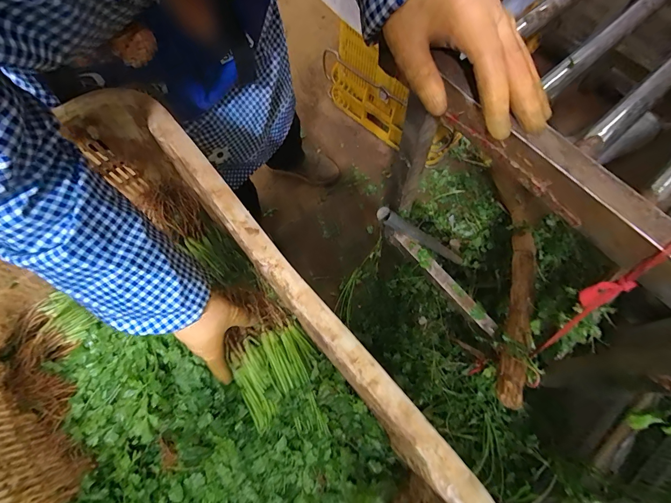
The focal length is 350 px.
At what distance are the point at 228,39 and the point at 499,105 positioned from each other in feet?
1.19

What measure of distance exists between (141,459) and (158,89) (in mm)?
535

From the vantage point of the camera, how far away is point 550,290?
1031 millimetres

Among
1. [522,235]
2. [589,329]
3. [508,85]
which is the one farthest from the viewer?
[522,235]

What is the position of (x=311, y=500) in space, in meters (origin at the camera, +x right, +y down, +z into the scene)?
(-0.033, 0.344, 0.477)

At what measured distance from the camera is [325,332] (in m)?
0.33

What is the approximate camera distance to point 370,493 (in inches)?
16.95

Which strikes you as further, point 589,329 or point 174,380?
point 589,329

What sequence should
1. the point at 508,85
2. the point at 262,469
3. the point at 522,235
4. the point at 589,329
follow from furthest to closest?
the point at 522,235, the point at 589,329, the point at 262,469, the point at 508,85

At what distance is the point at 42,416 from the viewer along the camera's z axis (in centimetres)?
55.0

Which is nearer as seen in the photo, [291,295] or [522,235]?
[291,295]

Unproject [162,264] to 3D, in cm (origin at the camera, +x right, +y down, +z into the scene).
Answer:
(-18.6, 1.4, 37.2)

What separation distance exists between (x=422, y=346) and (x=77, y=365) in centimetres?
73.0

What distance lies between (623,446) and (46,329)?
1.01 meters

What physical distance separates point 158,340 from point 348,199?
0.78 m

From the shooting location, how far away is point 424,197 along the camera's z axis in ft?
3.74

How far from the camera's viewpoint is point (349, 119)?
124.1cm

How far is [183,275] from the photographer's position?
39.6 cm

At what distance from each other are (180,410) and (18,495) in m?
0.21

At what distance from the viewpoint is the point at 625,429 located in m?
0.62

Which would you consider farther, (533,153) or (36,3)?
(533,153)

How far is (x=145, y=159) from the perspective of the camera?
1.659 feet

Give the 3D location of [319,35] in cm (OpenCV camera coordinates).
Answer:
(-6.7, -91.6, 146.2)
